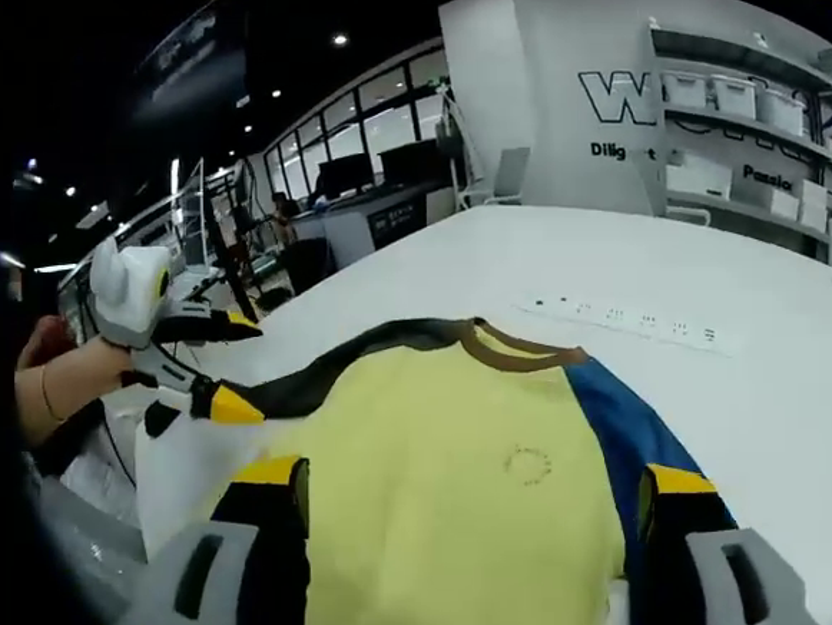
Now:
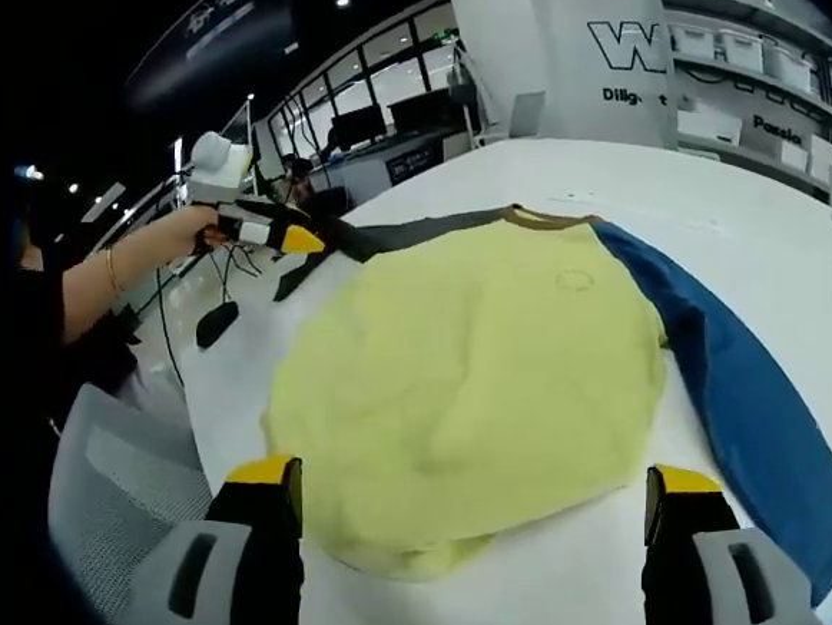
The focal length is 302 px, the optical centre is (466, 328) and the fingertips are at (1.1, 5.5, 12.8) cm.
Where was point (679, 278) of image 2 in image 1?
[664, 464]
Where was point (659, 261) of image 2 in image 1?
[645, 433]
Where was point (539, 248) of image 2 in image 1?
[494, 405]
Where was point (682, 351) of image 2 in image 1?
[637, 594]
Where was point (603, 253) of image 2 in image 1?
[573, 417]
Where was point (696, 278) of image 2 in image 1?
[690, 455]
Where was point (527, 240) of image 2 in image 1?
[483, 388]
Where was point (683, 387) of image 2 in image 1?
out of view
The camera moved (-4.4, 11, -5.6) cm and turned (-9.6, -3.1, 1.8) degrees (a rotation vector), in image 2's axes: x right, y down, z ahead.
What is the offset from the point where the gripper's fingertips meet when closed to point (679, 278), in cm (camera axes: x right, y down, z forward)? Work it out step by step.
Same point in image 1: (664, 464)
Lens distortion: too large to triangulate
Depth ≈ 22.6 cm
Right of the camera ≈ 19.6 cm
Down from the camera ≈ -4.6 cm
Offset = (right, down, depth) − fingertips = (19.6, -4.6, 22.6) − (1.1, 5.5, 12.8) = (18.5, -10.1, 9.8) cm
Between the fingers? no
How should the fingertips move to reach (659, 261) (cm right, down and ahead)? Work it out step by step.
Same point in image 1: (645, 433)
Lens distortion: too large to triangulate
Depth ≈ 25.0 cm
Right of the camera ≈ 19.1 cm
Down from the camera ≈ -6.6 cm
Offset = (right, down, depth) − fingertips = (19.1, -6.6, 25.0) − (1.1, 5.5, 12.8) = (18.0, -12.1, 12.2) cm
Between the fingers? no
